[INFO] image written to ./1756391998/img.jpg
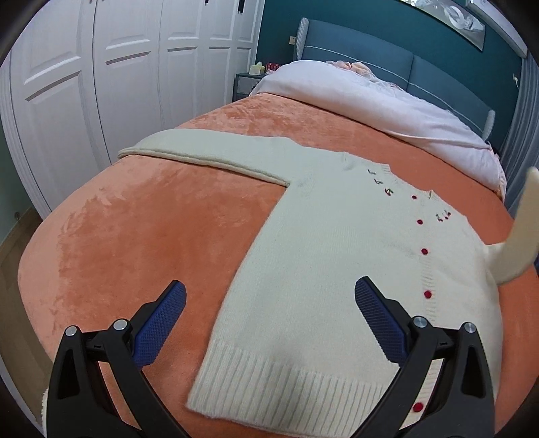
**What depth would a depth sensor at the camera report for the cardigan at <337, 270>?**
218 mm

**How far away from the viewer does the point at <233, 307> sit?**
165 mm

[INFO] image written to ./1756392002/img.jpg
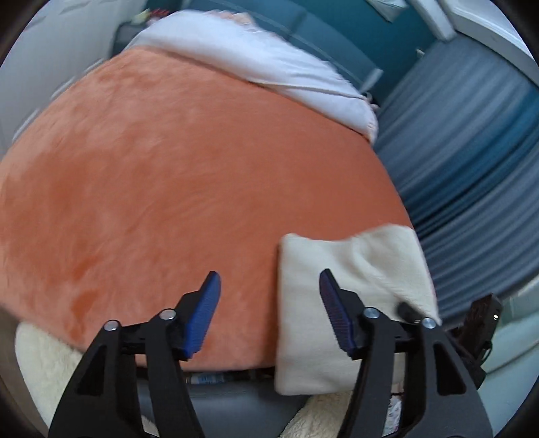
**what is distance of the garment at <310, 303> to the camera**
273 mm

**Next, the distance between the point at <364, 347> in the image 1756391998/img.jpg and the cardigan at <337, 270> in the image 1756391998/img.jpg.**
92 mm

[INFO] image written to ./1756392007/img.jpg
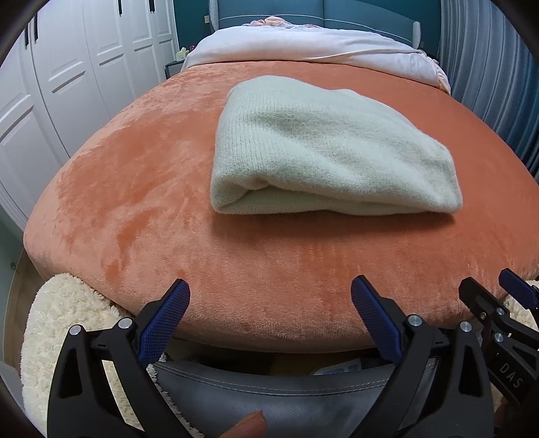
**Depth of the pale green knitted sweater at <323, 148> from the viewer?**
160 mm

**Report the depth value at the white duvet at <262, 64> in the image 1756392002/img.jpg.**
790 mm

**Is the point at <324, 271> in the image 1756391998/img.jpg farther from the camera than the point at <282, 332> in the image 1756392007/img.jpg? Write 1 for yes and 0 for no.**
1

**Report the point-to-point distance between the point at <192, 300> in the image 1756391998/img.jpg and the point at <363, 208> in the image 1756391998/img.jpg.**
276 mm

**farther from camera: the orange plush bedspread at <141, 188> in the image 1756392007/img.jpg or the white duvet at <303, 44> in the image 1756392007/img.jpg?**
The white duvet

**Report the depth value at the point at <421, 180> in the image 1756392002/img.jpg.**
1366 mm

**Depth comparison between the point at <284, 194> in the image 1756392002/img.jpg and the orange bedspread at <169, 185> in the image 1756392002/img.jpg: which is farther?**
The point at <284, 194> in the image 1756392002/img.jpg

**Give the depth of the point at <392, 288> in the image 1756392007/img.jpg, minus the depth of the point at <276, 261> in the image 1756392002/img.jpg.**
-256 mm

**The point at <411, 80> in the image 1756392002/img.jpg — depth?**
1438 mm

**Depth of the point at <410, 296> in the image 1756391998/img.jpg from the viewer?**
201 mm

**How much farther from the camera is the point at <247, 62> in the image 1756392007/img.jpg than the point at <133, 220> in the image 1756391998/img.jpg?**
541 mm

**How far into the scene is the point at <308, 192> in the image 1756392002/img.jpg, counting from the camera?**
570 mm

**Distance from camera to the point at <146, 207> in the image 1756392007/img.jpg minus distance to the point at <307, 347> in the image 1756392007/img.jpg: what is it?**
55 mm

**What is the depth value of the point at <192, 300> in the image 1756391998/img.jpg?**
183 mm

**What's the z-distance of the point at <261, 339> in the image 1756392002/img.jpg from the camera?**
291 mm

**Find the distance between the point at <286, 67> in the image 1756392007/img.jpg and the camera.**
649 mm

